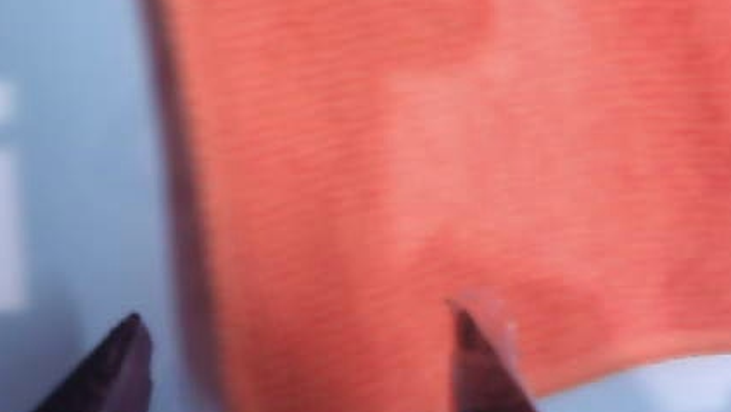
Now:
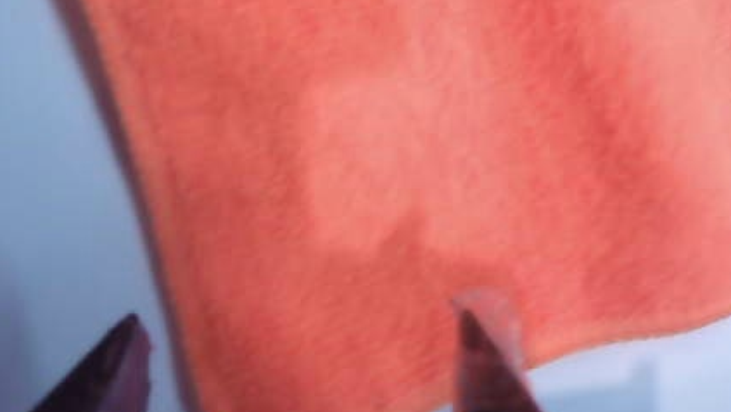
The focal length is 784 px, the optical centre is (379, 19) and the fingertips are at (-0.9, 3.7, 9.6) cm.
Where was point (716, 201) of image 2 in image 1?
out of view
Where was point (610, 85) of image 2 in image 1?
[724, 65]
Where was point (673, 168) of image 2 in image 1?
out of view
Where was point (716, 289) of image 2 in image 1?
out of view
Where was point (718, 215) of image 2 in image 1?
out of view
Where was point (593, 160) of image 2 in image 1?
[693, 151]
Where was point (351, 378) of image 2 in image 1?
[396, 382]
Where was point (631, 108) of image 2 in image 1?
out of view
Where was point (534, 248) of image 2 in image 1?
[612, 248]
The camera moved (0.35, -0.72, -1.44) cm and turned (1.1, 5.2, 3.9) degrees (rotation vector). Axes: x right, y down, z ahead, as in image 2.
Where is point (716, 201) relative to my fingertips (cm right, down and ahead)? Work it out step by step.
In image 1: out of view, so can't triangulate
Estimated depth ≈ 14.9 cm
Right of the camera = (x − centre x) × depth ÷ focal length = (716 − 379) × 14.9 ÷ 784 = 6.4 cm
Down from the camera = (y − centre y) × depth ÷ focal length = (201 − 19) × 14.9 ÷ 784 = 3.5 cm
From the fingertips = (right, down, depth) − fingertips = (6.4, 3.5, 14.9) − (-0.9, 3.7, 9.6) = (7.3, -0.2, 5.3) cm
Between the fingers? no
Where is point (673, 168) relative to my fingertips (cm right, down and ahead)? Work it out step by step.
In image 1: out of view, so can't triangulate
Estimated depth ≈ 14.5 cm
Right of the camera = (x − centre x) × depth ÷ focal length = (673 − 379) × 14.5 ÷ 784 = 5.4 cm
Down from the camera = (y − centre y) × depth ÷ focal length = (168 − 19) × 14.5 ÷ 784 = 2.8 cm
From the fingertips = (right, down, depth) − fingertips = (5.4, 2.8, 14.5) − (-0.9, 3.7, 9.6) = (6.3, -0.9, 4.9) cm
Between the fingers? no
